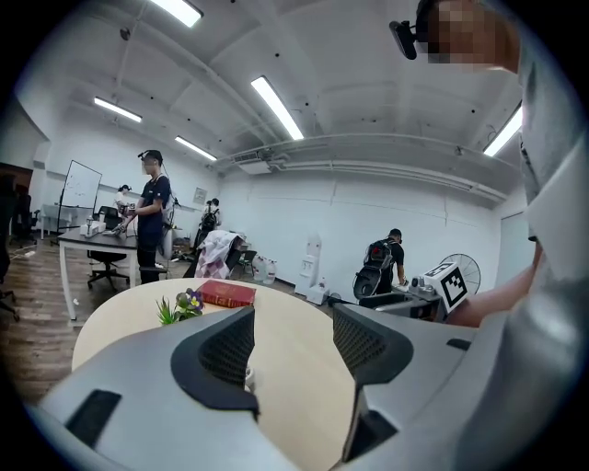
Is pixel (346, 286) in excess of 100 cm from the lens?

yes

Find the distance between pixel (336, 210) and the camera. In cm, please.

About 294.6 cm.

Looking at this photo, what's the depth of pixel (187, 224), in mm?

Approximately 4118 mm.

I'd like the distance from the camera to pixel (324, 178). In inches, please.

125.1 in from the camera.

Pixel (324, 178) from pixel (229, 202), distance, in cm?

I'd say 324.2 cm.

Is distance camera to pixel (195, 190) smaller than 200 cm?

no

